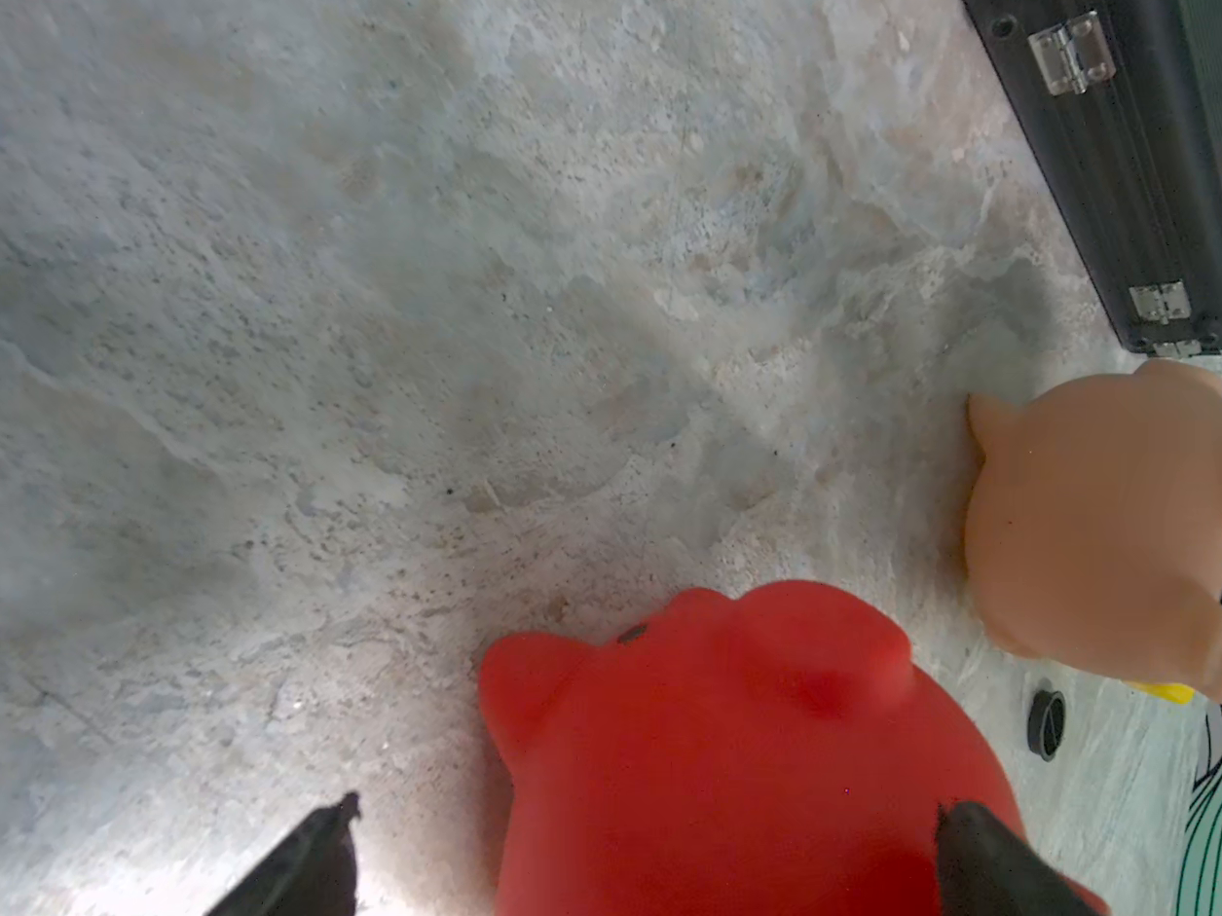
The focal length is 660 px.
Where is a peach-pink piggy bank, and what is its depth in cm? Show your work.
Pixel: (1140, 511)
Edge pixels: (1095, 673), (1165, 360)
Apparent size = sqrt((1165 - 1095)**2 + (673 - 360)**2) = 321 px
Actual size ~ 11.7 cm
Distance from the camera = focal length * actual size / apparent size = 660 * 11.7 / 321 = 24.1 cm
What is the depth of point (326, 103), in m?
0.133
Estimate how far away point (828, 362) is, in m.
0.235
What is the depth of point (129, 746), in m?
0.120
